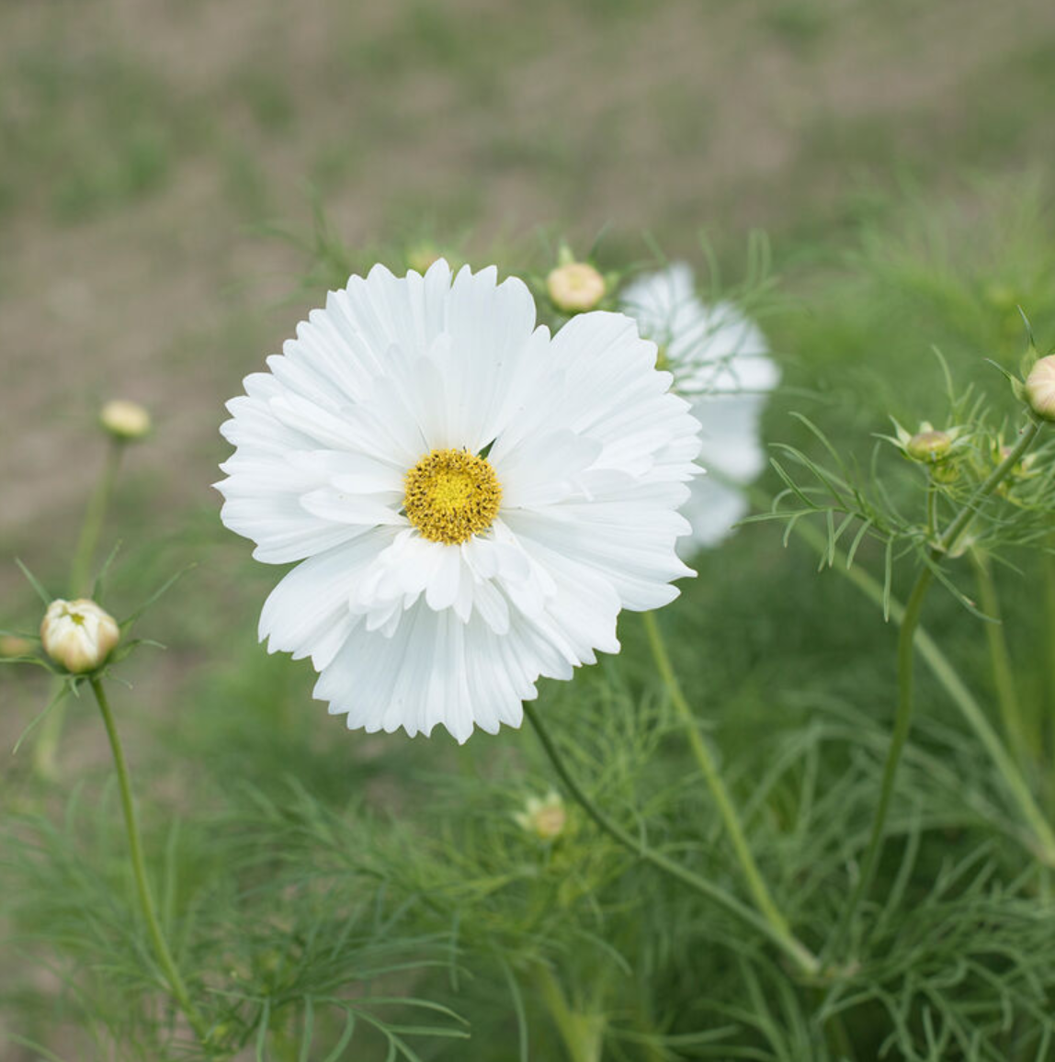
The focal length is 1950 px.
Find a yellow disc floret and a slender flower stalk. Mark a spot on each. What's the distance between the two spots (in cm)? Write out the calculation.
Yellow disc floret: pixel (451, 496), depth ≈ 30.0 cm
Slender flower stalk: pixel (906, 672), depth ≈ 30.3 cm
Gap across the image ≈ 7.5 cm
Depth gap = 30.3 - 30.0 = 0.3 cm
Straight-line distance = sqrt(gap across the image^2 + depth gap^2) = sqrt(7.5^2 + 0.3^2) = 7.5 cm
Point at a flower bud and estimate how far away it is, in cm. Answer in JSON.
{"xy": [79, 634], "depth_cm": 29.7}
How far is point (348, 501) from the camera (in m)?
0.29
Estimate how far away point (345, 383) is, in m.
0.29
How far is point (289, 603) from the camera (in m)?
0.29
